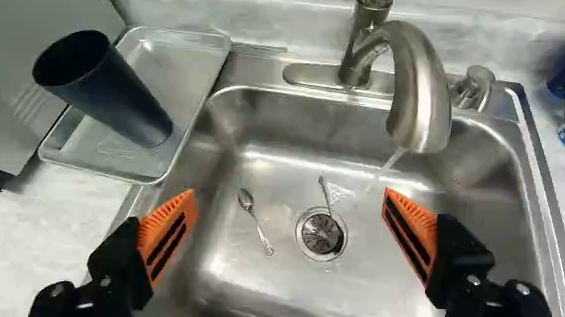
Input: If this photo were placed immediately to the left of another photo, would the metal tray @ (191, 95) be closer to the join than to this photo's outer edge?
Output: no
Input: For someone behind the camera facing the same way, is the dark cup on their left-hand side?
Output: yes
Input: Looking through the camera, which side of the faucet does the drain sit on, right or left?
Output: left
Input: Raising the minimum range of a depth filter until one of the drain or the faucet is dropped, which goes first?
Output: the faucet
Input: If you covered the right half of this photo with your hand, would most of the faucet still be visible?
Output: no
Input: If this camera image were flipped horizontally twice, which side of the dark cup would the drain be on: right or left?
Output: right
